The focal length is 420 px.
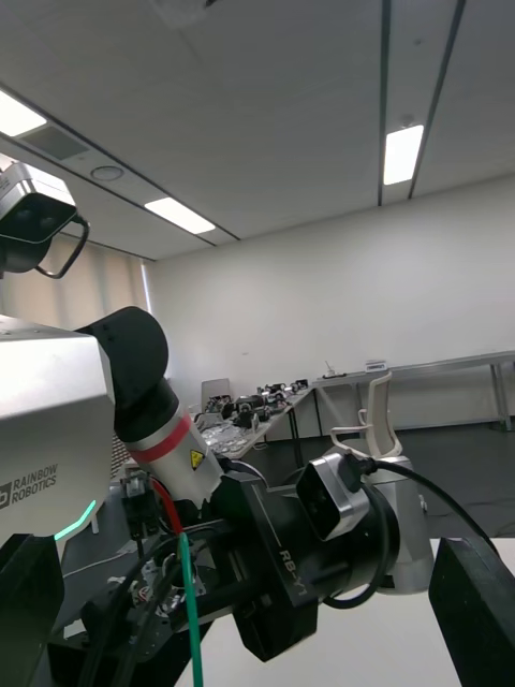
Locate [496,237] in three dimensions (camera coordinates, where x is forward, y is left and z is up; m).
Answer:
(4.319, -2.526, 1.105)

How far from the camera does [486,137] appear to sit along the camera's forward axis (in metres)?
3.516

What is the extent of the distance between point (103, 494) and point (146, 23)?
224.0 centimetres

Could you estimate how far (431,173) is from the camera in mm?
4098

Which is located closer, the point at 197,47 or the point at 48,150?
the point at 197,47

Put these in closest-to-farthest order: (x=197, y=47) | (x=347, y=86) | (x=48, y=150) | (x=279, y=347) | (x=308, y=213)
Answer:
(x=197, y=47), (x=347, y=86), (x=48, y=150), (x=308, y=213), (x=279, y=347)

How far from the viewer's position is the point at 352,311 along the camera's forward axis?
480.4cm

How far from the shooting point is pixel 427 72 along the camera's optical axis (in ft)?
8.388

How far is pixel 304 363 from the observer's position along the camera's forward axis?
194.83 inches

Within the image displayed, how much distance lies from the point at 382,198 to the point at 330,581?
4.784 m

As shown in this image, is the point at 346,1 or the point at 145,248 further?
the point at 145,248

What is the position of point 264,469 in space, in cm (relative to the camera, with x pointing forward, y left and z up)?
(411.3, -12.6, -121.8)

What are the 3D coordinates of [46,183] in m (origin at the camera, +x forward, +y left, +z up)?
(0.254, 0.124, 0.098)

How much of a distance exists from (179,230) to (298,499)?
4.717m

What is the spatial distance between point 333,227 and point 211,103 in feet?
8.848

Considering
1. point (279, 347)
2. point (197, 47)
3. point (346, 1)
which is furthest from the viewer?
point (279, 347)

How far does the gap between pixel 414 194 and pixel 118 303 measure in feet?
12.111

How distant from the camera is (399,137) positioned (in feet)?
10.855

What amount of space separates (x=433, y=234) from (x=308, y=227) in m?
1.410

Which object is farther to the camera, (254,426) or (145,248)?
(145,248)

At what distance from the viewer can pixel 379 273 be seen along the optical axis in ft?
15.510

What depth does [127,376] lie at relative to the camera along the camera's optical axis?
0.455 meters

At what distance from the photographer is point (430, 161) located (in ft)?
12.563
